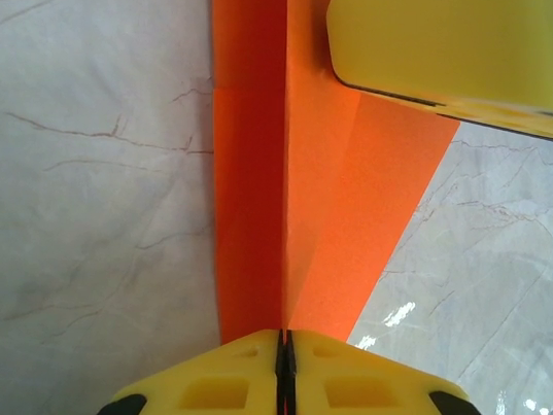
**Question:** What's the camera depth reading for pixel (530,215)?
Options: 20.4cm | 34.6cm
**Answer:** 20.4cm

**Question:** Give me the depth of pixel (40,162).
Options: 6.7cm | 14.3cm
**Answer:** 6.7cm

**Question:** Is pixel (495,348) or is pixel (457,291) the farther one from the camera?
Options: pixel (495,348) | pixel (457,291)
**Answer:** pixel (495,348)

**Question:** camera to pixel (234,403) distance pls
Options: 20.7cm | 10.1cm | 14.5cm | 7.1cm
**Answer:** 7.1cm

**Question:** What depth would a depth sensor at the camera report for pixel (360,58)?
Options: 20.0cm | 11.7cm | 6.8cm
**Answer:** 6.8cm

